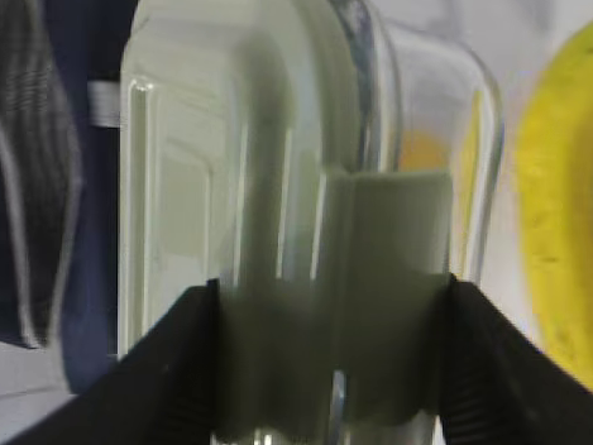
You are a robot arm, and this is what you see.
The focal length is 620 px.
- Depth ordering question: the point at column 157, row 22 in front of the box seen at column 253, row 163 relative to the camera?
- nope
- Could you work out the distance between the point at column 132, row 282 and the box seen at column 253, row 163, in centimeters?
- roughly 7.4 cm
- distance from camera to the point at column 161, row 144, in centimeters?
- roughly 14.2 cm
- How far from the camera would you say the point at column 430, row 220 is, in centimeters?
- roughly 10.2 cm
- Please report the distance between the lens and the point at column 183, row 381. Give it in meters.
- roughly 0.090 m
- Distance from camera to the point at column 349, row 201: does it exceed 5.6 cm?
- yep
